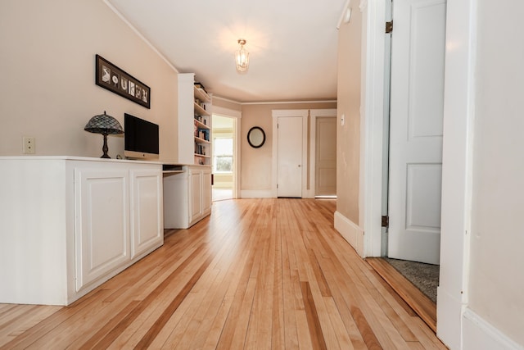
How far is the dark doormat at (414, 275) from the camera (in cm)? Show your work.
Edge pixels: (384, 258), (436, 302)
True size ≈ 43.4 cm
Size in the image = √((436 − 384)² + (302 − 258)²) = 68 px
Focal length ≈ 240 px
Distance = focal length × true size ÷ size in the image = 240 × 43.4 ÷ 68 = 153.2 cm
